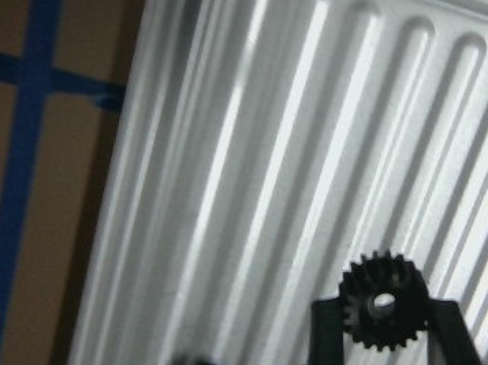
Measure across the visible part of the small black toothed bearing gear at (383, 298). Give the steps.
Actual size ≈ 2.5 cm
Edge pixels: (377, 253), (391, 349)
Size in pixels = √((391 - 377)² + (349 - 253)²) = 97 px
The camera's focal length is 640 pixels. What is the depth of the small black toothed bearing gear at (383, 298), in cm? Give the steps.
Depth = focal length · actual size / size in pixels = 640 · 2.5 / 97 = 16.5 cm
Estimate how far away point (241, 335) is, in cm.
25.8
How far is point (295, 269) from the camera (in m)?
0.251
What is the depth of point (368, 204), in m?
0.247
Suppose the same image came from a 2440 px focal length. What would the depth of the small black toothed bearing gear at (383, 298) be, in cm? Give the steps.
Depth = focal length · actual size / size in pixels = 2440 · 2.5 / 97 = 62.9 cm
